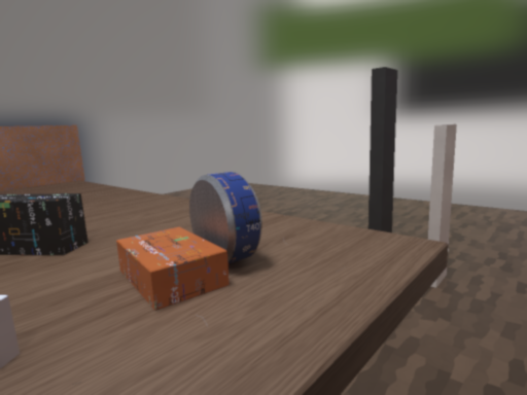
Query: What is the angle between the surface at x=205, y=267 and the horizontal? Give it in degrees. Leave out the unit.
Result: 90
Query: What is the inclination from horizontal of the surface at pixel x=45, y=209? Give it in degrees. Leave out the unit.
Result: 90
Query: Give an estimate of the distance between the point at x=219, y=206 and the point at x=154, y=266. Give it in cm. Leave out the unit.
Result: 7.5
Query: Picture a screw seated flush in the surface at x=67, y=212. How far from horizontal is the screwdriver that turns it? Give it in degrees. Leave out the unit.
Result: 0
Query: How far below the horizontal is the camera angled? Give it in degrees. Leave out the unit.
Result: 11
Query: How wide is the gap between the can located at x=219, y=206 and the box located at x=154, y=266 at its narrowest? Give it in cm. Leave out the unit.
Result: 0.9
